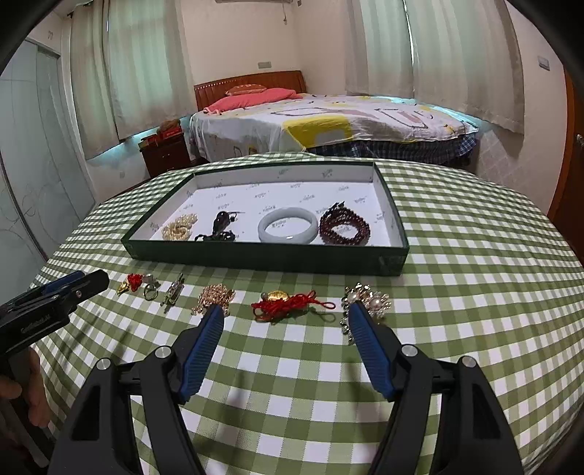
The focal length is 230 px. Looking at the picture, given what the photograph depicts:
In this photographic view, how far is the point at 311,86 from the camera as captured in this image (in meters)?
2.246

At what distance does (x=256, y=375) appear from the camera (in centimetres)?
13.9

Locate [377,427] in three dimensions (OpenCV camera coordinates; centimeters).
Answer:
(5.8, 11.0, 9.7)

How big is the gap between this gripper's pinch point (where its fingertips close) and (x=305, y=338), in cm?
4.3

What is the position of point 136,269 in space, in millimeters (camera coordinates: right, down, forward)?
(-193, 24, 246)

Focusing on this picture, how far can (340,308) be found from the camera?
17.3 centimetres

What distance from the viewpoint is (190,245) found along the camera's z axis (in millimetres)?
211

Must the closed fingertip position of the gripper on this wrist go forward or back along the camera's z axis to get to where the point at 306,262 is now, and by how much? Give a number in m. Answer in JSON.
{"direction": "forward", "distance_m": 0.068}

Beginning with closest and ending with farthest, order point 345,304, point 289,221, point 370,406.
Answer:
point 370,406, point 345,304, point 289,221

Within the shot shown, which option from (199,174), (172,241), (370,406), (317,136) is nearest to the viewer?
(370,406)

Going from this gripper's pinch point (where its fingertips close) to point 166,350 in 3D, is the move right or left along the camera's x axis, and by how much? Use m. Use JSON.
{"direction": "left", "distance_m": 0.047}

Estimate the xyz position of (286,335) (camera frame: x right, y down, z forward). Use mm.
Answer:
(2, 65, 161)

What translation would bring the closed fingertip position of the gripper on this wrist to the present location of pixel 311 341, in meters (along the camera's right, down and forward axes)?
(0.019, 0.031, 0.026)

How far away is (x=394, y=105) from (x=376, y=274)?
1411 mm

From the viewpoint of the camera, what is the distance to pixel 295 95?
1912 mm

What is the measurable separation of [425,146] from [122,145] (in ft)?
8.743

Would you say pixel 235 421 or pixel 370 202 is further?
pixel 370 202

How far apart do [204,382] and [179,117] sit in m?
2.526

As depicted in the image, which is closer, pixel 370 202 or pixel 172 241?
pixel 172 241

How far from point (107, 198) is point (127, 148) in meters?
0.633

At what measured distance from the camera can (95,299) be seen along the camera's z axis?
0.210 meters

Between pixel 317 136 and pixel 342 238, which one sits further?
pixel 317 136

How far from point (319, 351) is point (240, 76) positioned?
9.309ft

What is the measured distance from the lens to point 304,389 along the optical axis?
0.127m

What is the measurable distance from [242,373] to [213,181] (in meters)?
0.350

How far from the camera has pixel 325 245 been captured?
0.178 meters

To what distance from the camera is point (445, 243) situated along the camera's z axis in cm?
21.1
